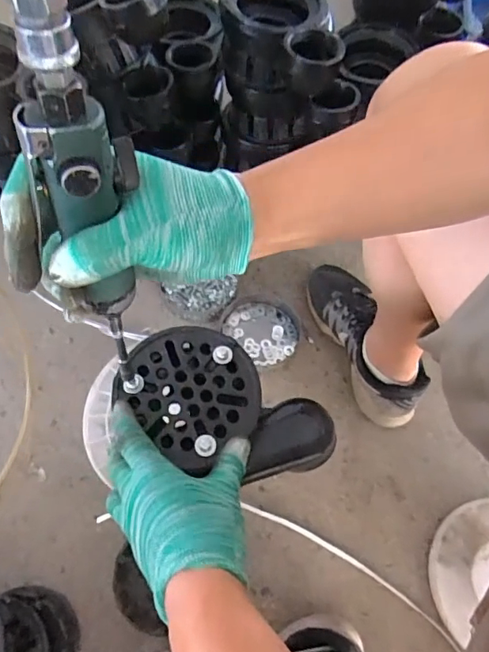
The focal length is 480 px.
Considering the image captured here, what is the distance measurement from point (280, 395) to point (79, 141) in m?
0.594

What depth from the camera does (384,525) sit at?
2.273 feet

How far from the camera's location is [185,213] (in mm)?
274

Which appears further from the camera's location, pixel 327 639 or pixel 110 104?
pixel 110 104

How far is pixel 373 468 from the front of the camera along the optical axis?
2.389 ft

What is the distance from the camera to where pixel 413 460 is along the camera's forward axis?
2.436ft

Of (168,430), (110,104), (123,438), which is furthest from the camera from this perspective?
(110,104)

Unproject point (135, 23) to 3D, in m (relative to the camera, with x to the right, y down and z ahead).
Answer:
(-0.124, -0.345, 0.544)

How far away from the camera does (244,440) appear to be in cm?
41.2

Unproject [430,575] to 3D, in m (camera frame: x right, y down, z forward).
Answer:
(0.257, 0.345, 0.660)

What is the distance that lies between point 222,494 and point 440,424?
20.09 inches

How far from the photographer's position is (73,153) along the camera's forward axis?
0.229m

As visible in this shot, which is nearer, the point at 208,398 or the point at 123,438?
the point at 123,438

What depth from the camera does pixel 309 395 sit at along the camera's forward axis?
0.773m

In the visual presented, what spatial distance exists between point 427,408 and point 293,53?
55.1 centimetres

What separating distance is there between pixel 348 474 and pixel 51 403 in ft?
1.541

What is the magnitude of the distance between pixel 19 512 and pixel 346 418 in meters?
0.502

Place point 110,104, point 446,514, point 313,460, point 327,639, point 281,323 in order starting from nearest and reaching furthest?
1. point 313,460
2. point 327,639
3. point 110,104
4. point 446,514
5. point 281,323

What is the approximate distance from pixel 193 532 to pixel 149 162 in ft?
0.793

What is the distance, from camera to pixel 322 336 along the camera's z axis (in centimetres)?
81.5

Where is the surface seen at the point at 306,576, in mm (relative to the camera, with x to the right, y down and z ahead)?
(85, 344, 656)

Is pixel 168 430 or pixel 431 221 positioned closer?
pixel 431 221

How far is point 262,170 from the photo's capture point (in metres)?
0.302
